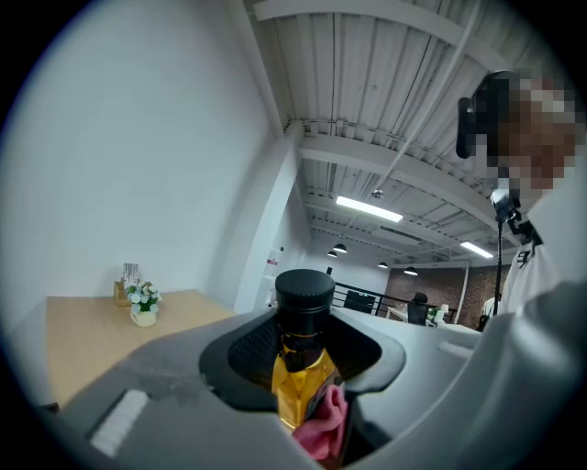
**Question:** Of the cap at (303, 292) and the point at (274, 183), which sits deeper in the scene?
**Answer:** the point at (274, 183)

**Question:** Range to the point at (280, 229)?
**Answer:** 277 cm

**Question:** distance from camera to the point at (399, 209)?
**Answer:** 273 cm

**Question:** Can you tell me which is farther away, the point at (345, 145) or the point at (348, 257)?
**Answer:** the point at (348, 257)

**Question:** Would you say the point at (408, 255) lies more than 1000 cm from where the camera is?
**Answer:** nope

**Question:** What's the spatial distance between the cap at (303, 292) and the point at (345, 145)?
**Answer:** 212 cm

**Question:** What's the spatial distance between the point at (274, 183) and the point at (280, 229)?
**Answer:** 142 cm

